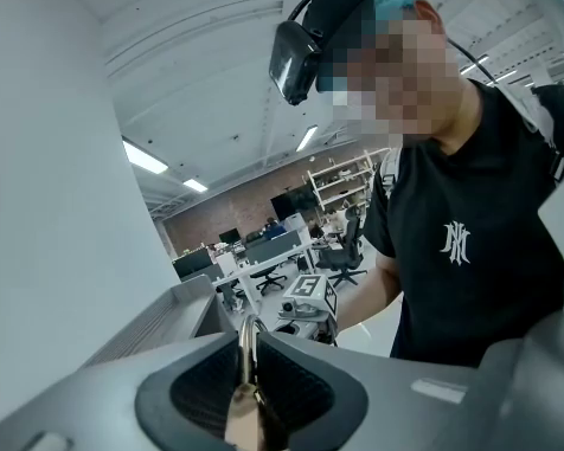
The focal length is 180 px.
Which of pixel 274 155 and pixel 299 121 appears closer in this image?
pixel 299 121

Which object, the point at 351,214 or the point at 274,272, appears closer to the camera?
the point at 351,214

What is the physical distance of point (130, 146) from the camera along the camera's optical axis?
3.989 ft

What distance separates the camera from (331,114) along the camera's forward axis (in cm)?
384.6

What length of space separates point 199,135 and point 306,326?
9.713ft

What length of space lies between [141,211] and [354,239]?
2284mm

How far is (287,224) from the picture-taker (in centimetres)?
277.0

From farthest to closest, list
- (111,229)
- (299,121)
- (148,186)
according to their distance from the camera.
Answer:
(299,121), (148,186), (111,229)

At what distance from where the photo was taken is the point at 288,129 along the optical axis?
12.433ft

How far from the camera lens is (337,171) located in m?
4.856

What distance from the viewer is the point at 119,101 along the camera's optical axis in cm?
107.2

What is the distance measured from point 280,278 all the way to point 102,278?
353.6 cm

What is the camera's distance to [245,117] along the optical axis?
8.589ft

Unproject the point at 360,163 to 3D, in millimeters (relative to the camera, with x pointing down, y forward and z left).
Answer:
(-1726, 4900, -2214)

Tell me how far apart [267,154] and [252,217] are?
1.612 metres

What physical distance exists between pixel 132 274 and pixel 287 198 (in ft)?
14.434

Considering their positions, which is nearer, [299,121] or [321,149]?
[299,121]

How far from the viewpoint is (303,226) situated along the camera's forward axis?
8.878 feet

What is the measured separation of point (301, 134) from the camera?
4.304 m

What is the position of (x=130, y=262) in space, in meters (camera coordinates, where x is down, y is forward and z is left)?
(0.081, 0.328, 0.357)

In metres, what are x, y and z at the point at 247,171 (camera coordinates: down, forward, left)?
(-1.427, 4.527, 0.871)

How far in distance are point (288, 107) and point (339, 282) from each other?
2905 millimetres

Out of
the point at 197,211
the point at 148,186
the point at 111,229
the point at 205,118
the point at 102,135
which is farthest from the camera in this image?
the point at 197,211
